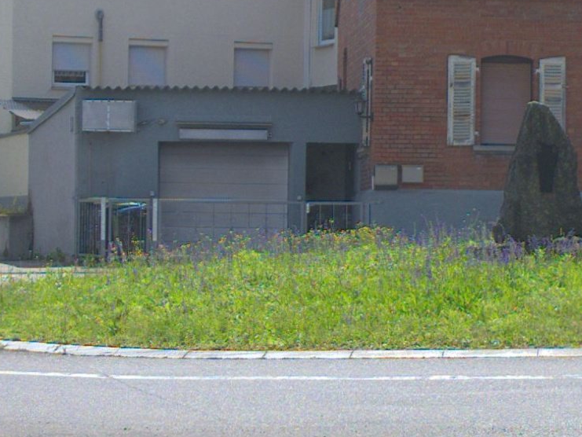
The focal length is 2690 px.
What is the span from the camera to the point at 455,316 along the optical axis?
945 inches

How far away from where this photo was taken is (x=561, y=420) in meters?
16.7

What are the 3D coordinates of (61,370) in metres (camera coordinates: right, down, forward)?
(-1.83, 1.20, 21.40)

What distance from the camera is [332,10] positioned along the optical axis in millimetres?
59909

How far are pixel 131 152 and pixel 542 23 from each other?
768cm

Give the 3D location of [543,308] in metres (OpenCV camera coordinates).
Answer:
(2.26, 0.80, 24.16)

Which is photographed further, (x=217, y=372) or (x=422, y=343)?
(x=422, y=343)

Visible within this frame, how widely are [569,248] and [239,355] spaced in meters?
5.91

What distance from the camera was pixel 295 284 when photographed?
86.9 ft

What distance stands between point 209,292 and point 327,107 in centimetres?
2201

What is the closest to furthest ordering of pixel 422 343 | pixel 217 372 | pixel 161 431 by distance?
pixel 161 431 < pixel 217 372 < pixel 422 343

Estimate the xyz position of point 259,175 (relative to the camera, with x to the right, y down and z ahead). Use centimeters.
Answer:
(-57, -76, 4829)

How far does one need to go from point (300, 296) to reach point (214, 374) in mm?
4837

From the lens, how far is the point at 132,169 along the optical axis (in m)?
47.9

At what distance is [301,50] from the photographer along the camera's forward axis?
59.7 meters

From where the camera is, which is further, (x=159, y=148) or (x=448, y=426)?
(x=159, y=148)

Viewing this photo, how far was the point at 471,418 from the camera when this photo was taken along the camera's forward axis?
16883 mm

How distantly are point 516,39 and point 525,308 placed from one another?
22.4m

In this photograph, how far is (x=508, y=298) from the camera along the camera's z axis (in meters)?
24.4

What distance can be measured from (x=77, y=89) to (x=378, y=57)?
402 inches

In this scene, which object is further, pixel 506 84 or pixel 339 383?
pixel 506 84

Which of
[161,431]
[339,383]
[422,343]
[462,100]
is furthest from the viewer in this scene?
[462,100]

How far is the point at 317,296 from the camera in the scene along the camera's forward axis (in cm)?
2530
